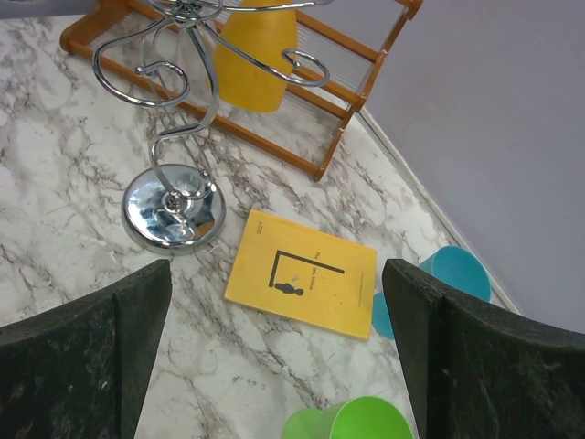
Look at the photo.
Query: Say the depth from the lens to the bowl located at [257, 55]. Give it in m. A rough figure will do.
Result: 0.33 m
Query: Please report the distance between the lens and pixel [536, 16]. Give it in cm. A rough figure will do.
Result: 48 cm
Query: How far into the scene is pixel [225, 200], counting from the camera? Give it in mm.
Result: 570 mm
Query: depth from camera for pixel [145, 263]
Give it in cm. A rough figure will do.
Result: 48 cm
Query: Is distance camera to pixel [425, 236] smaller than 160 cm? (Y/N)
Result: Y
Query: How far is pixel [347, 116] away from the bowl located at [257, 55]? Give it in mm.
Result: 327 mm
